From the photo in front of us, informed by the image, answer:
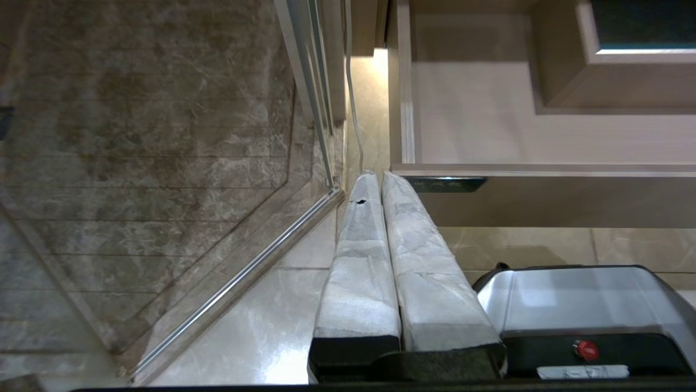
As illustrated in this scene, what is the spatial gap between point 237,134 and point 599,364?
802 millimetres

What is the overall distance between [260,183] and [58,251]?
1.477ft

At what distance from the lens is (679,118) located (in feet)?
1.857

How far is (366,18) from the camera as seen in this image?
0.588 metres

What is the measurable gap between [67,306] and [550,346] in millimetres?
891

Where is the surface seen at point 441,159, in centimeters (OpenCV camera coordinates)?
(14.8, -7.0, 54.7)

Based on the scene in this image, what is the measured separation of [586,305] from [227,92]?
2.799ft

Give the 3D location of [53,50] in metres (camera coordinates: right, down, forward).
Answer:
(-0.772, -0.403, 0.907)

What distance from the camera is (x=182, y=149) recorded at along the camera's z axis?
815 mm

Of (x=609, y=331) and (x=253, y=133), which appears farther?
(x=253, y=133)

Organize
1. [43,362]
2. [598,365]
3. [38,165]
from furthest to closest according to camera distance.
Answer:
[38,165] > [43,362] > [598,365]

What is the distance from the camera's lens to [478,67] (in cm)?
58.9

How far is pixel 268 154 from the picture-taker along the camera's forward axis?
816mm

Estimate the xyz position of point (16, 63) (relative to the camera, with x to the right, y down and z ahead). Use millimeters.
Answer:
(-854, -363, 895)

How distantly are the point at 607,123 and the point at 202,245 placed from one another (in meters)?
0.790

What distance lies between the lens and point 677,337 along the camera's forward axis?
0.487 m

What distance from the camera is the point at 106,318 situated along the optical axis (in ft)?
2.317

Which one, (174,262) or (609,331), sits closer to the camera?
(609,331)

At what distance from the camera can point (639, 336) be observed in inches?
19.17

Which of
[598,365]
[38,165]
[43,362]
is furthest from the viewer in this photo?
[38,165]

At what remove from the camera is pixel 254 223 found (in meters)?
0.764

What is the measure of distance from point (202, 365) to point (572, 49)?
0.855 metres
